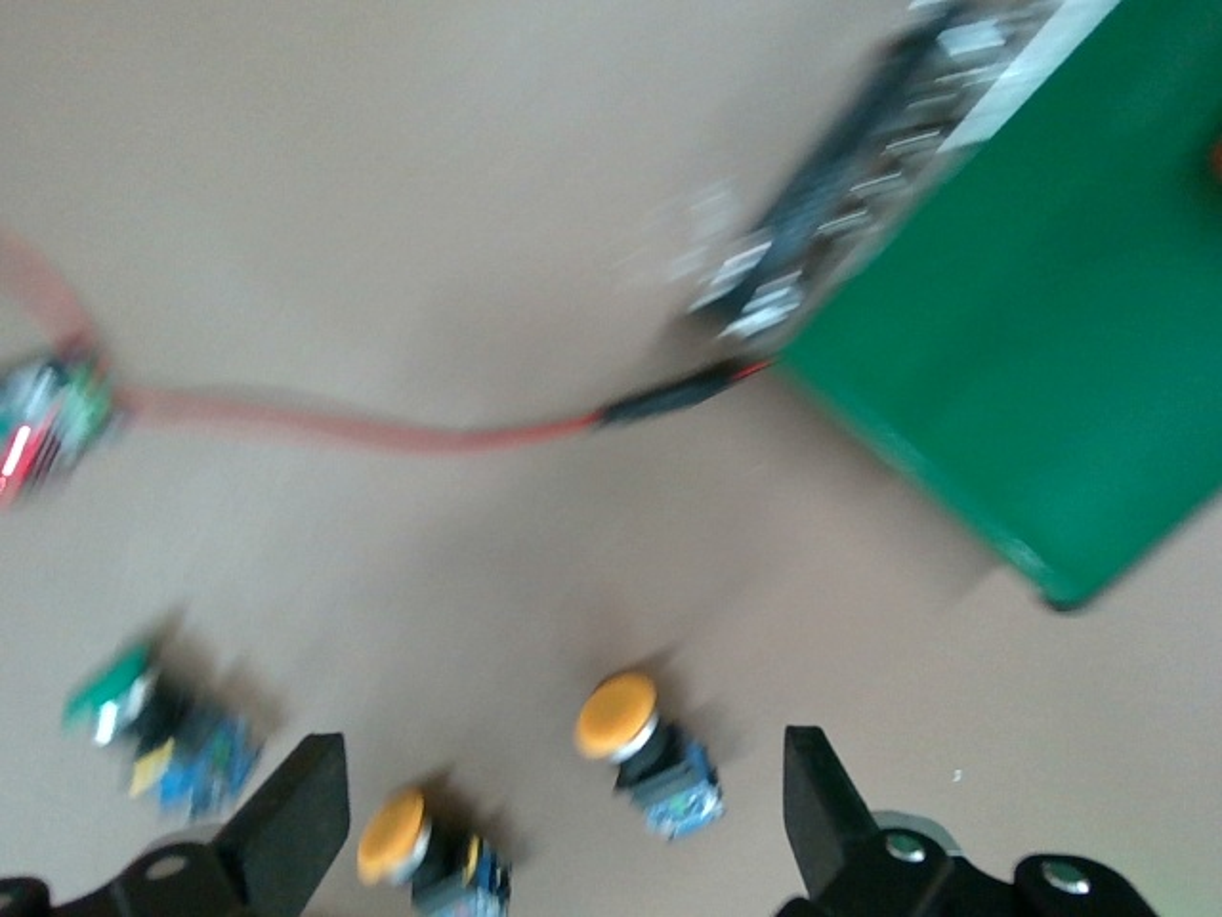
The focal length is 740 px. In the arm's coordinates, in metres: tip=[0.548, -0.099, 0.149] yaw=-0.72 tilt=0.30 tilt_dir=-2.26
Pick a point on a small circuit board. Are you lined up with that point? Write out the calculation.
Small circuit board: at (50, 423)
Spot straight below the gripper: (586, 471)
Error right in the image ≈ -0.208 m
Error up in the image ≈ 0.032 m
Image right, in the arm's axes = (cos(yaw), sin(yaw)) = (cos(-0.72), sin(-0.72)) = (0.752, -0.659)
Image up, in the arm's axes = (-sin(yaw), cos(yaw)) = (0.659, 0.752)
Move = error right × image right + error up × image up = -0.208 × (0.752, -0.659) + 0.032 × (0.659, 0.752) = (-0.135, 0.161) m
New position = tip + move = (0.548, -0.099) + (-0.135, 0.161) = (0.413, 0.062) m
Length of the move = √((-0.135)² + 0.161²) = 0.210 m
Lined up (within 0.02 m)? 0.210 ≥ 0.02, so no
